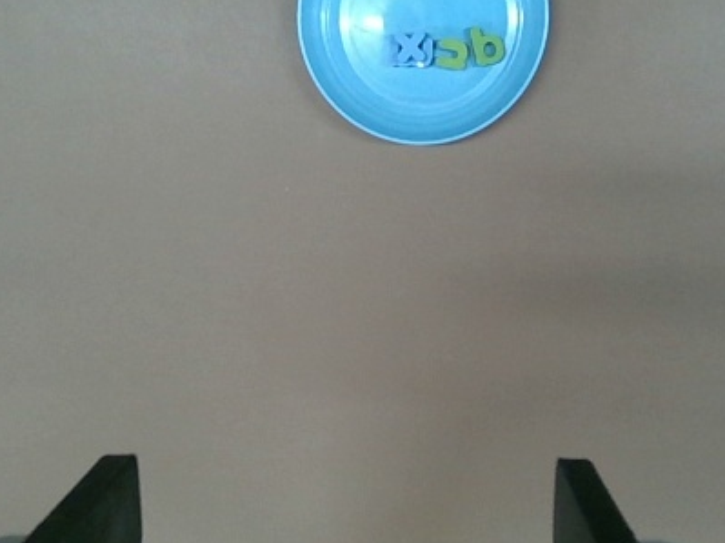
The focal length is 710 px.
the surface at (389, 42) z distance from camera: 22.4 inches
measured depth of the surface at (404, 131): 22.6 inches
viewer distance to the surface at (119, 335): 26.2 inches
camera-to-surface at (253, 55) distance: 23.1 inches
